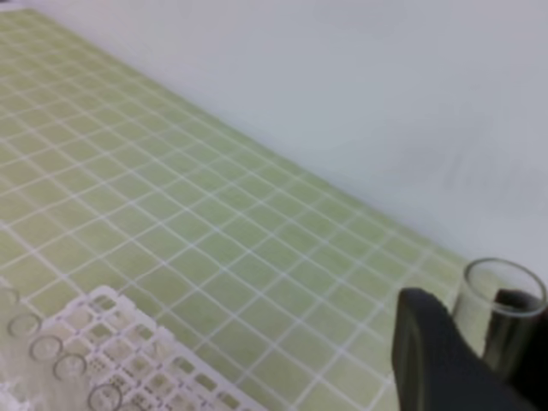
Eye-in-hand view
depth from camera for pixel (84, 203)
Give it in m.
0.575 metres.

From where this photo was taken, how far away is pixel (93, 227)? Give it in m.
0.549 metres.

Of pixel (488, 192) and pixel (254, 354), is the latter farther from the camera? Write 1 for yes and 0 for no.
0

